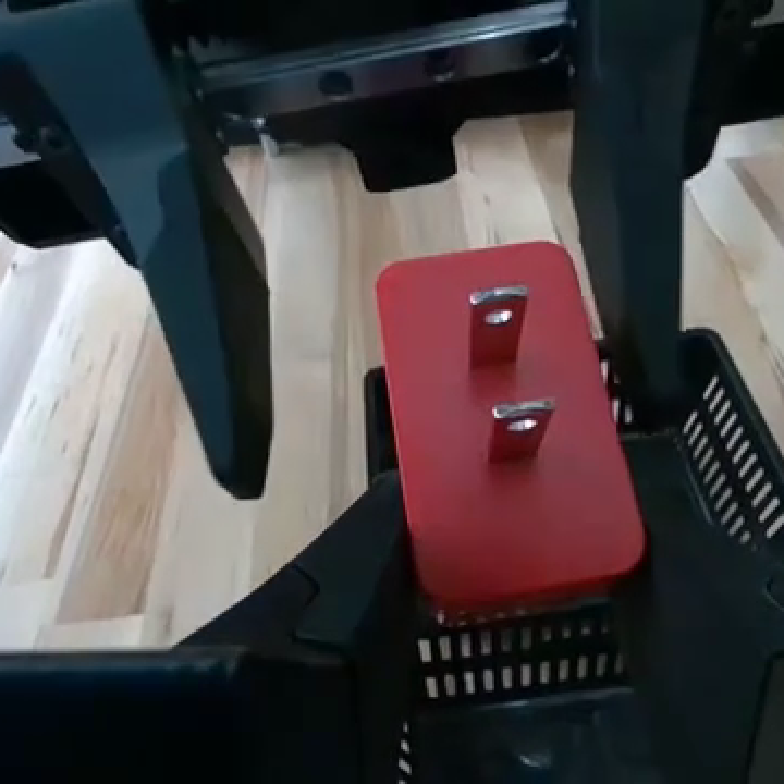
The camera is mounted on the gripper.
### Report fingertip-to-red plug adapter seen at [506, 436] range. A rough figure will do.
1 in.

